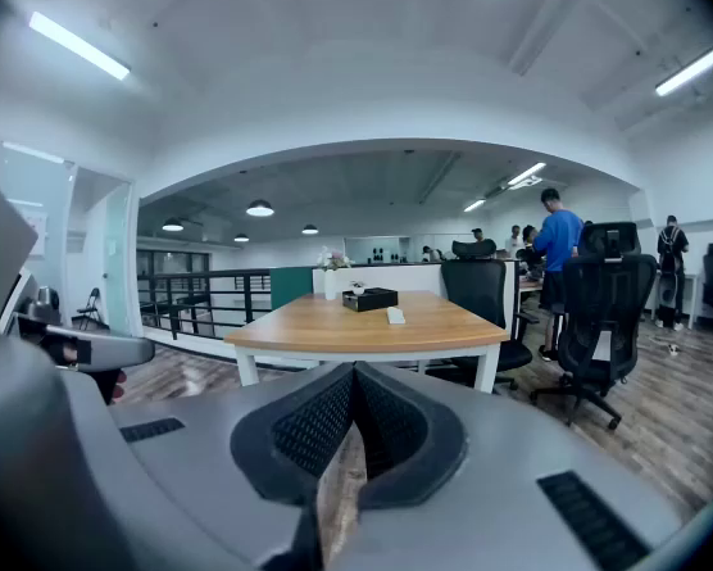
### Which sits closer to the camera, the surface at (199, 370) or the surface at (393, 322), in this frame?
Weighing the surface at (199, 370) against the surface at (393, 322) for camera distance, the nearer is the surface at (393, 322).

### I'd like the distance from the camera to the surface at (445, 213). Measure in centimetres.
The range from the camera to the surface at (445, 213) is 566 centimeters.

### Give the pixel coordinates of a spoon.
I can't see the spoon here.

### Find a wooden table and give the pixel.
(353, 327)

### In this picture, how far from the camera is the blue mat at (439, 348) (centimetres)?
No blue mat in view, so I can't say.

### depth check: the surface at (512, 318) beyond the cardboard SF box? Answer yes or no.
I'd need a view that shows the cardboard SF box, and this one doesn't.

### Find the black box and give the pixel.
(369, 302)

